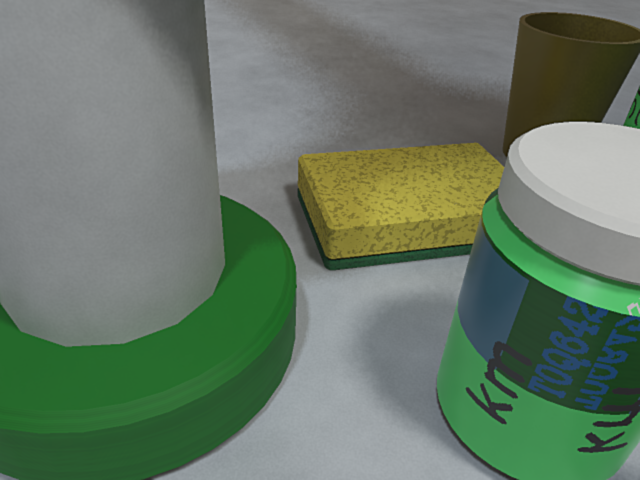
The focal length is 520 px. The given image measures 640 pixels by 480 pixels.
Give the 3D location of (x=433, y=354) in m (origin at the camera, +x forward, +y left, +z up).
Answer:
(0.204, -0.044, -0.045)

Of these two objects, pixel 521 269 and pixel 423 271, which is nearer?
pixel 521 269

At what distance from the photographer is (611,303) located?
0.115 meters

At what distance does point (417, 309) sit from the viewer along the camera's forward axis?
224mm

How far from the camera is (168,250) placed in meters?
0.147

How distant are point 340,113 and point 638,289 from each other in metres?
0.303

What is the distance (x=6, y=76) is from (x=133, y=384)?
0.083m

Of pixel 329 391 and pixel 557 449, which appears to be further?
pixel 329 391

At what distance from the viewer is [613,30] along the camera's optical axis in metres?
0.318

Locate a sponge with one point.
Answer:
(395, 202)

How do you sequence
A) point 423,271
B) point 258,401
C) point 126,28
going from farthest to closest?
point 423,271 → point 258,401 → point 126,28

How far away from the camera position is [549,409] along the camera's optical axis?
0.138 meters

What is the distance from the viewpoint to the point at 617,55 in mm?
279

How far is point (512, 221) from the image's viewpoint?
12.9 cm

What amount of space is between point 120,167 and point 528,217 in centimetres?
9.8

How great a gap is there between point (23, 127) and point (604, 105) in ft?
0.996

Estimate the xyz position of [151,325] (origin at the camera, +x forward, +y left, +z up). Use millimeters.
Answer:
(157, 51, -26)

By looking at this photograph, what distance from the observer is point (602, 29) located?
12.71 inches
